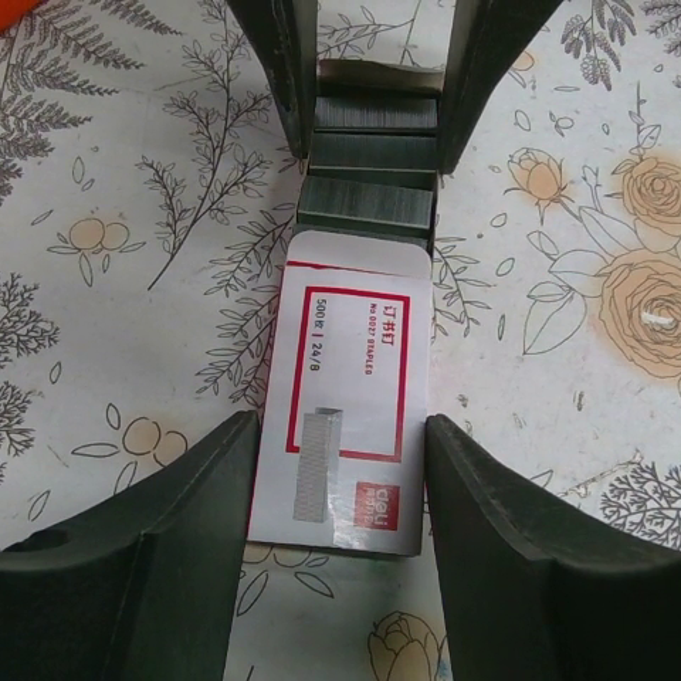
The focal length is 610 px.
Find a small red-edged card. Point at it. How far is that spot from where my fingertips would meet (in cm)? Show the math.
Where the fingertips would meet: pixel (343, 424), depth ≈ 14.9 cm
Small red-edged card: pixel (338, 493), depth ≈ 13.9 cm
Ahead = object depth - fingertip depth = 13.9 - 14.9 = -1.0 cm
Right of the fingertips ≈ -0.1 cm
Down from the fingertips ≈ 1.4 cm
Distance = √(ahead² + right² + down²) = √((-1.0)² + (-0.1)² + 1.4²) = 1.7 cm
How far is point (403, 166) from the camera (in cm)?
17.3
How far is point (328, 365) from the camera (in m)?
0.148
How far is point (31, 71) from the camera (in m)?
0.188
